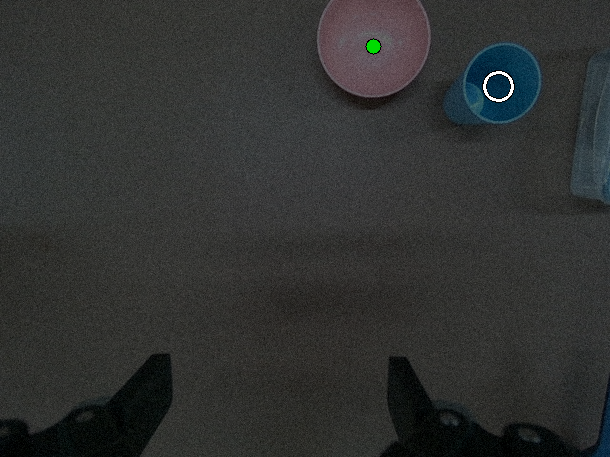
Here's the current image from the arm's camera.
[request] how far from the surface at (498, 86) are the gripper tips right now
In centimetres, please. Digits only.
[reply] 44.7
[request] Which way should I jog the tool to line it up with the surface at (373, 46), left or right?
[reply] right
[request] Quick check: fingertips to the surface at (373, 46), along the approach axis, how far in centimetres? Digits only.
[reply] 34.3
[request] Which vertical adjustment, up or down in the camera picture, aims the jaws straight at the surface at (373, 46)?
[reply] up
